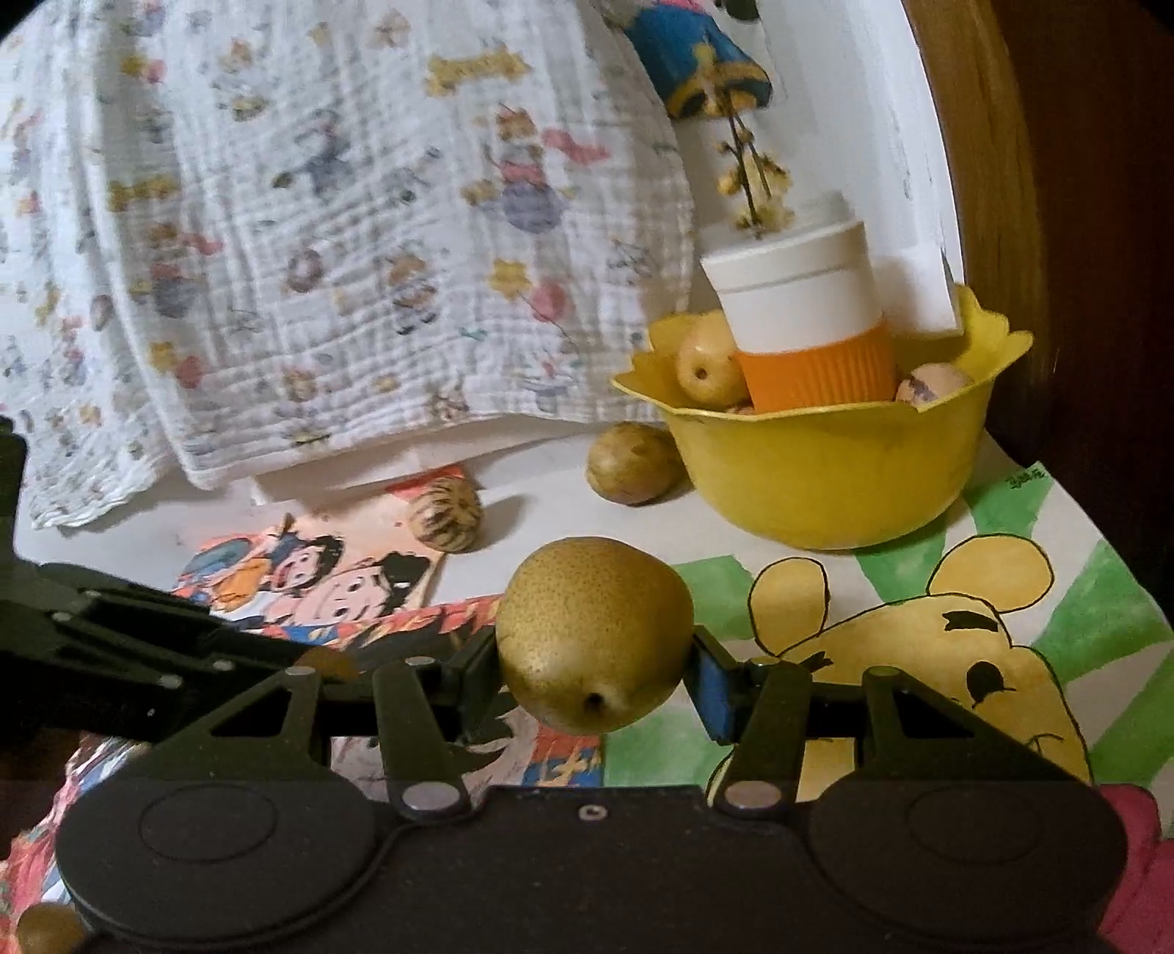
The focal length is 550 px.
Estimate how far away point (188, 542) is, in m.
0.523
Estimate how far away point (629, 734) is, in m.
0.208
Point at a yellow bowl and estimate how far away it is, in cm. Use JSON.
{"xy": [850, 475], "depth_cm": 20.8}
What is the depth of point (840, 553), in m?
0.262
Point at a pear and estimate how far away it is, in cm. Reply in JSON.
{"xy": [593, 617], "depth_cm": 12.0}
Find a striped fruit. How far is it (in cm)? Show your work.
Position in the image: (446, 511)
Opposite edges: (435, 549), (455, 477)
Size in pixels = √((455 - 435)² + (549 - 477)²) = 75 px
True size ≈ 5.2 cm
Depth = focal length · true size / size in pixels = 550 · 5.2 / 75 = 38.1 cm
